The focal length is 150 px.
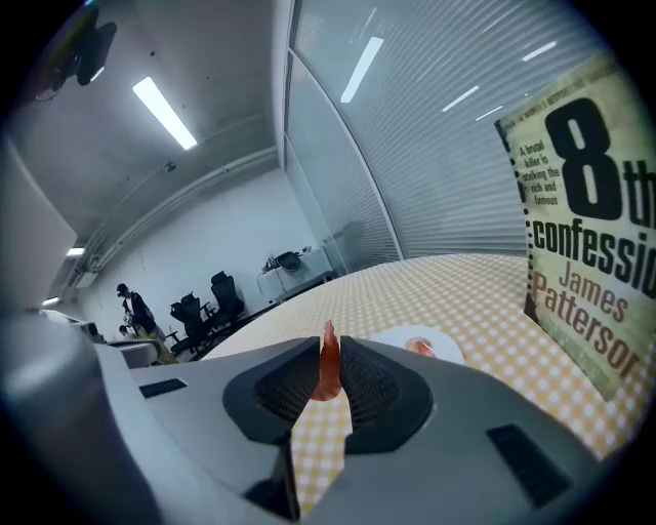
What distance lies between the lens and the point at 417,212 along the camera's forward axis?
59.5cm

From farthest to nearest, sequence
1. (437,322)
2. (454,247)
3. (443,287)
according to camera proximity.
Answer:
(454,247) > (443,287) > (437,322)

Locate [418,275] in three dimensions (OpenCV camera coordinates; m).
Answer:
(0.250, 0.040, 0.398)

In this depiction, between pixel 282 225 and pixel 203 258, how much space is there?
69.05 inches

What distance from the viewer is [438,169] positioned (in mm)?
416

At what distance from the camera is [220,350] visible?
0.44 meters

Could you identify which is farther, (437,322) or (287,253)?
(287,253)

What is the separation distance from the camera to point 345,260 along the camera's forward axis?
1763 millimetres

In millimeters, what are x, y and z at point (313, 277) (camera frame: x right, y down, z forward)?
(-271, 272, 2570)

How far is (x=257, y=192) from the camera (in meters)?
2.72

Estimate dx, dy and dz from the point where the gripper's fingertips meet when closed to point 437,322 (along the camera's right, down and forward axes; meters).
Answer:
(0.186, 0.049, 0.110)

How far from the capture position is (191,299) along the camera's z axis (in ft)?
6.70

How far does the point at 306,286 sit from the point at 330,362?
2.59 meters

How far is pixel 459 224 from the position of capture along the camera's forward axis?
43.6 centimetres

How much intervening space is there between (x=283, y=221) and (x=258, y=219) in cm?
48.2

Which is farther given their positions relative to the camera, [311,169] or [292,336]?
[311,169]

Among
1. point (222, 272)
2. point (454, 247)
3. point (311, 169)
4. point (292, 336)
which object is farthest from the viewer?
point (222, 272)

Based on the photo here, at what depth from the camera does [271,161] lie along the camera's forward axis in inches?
106.80

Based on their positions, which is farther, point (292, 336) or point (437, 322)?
point (292, 336)

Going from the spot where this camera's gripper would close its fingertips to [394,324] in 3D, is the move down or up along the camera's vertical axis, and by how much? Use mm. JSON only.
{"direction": "down", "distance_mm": 67}

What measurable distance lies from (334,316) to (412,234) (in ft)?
1.81

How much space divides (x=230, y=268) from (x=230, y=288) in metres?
0.49

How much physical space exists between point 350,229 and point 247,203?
2416mm

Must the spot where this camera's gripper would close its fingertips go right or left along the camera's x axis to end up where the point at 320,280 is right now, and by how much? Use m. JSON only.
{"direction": "left", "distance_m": 0.158}

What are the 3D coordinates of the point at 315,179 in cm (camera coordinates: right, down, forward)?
(-14.7, -84.5, 149.8)

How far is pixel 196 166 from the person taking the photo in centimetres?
210.3

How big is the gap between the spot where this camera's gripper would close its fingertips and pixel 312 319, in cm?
34.8
